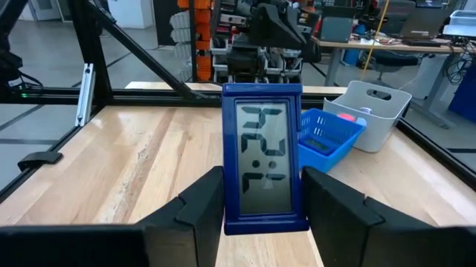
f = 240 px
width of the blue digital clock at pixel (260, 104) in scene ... 3.0 centimeters
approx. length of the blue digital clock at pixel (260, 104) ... 6.0 centimeters
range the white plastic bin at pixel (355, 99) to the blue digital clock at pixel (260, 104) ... 61.8 centimeters
